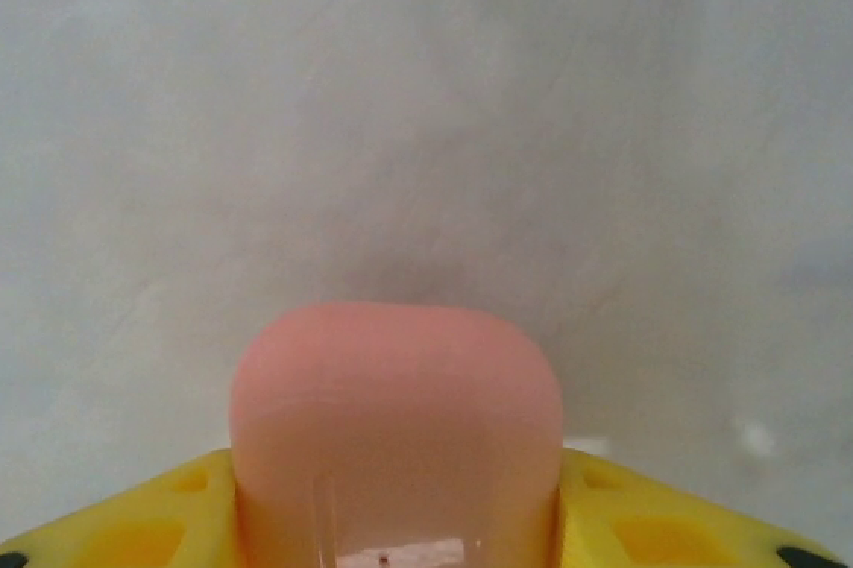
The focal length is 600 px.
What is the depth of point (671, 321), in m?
0.088
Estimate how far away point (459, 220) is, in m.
0.091
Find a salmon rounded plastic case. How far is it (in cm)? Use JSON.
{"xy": [398, 483], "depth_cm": 7.4}
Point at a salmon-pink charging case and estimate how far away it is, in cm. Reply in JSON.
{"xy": [398, 427], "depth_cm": 7.3}
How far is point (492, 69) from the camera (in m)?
0.081
